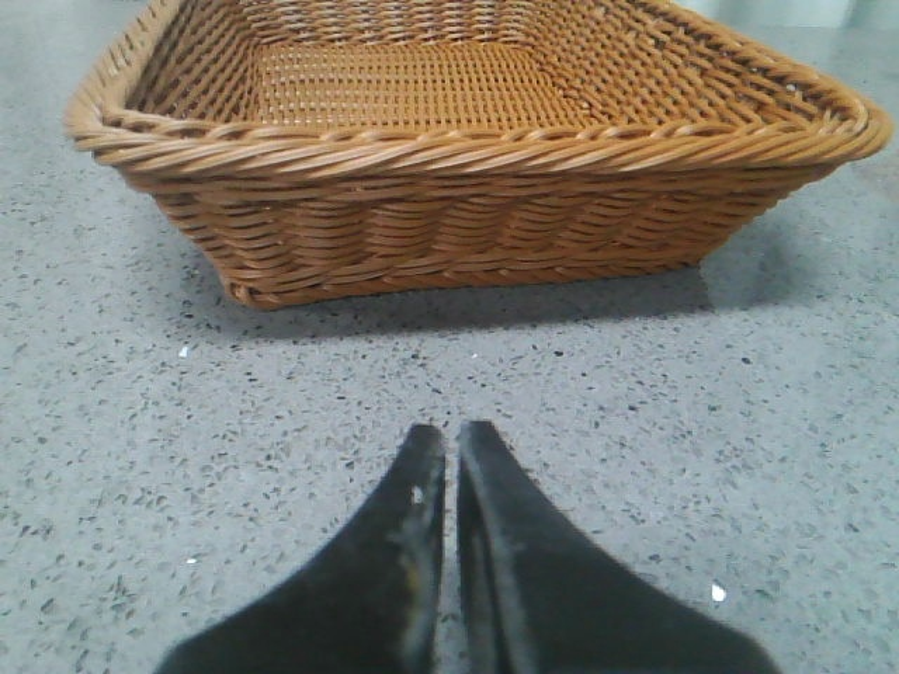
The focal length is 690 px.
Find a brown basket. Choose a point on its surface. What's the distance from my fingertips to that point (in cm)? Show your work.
Where the fingertips would meet: at (447, 505), depth ~ 11.6 cm
Brown basket: at (465, 156), depth ~ 17.5 cm
Forward = object depth - fingertip depth = 17.5 - 11.6 = 5.9 cm
Right of the fingertips ~ 0.4 cm
Down from the fingertips ~ -7.2 cm
Total distance = sqrt(forward**2 + right**2 + down**2) = sqrt(5.9**2 + 0.4**2 + (-7.2)**2) = 9.3 cm
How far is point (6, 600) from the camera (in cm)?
13.8
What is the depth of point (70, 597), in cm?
13.9
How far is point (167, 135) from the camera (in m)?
0.164
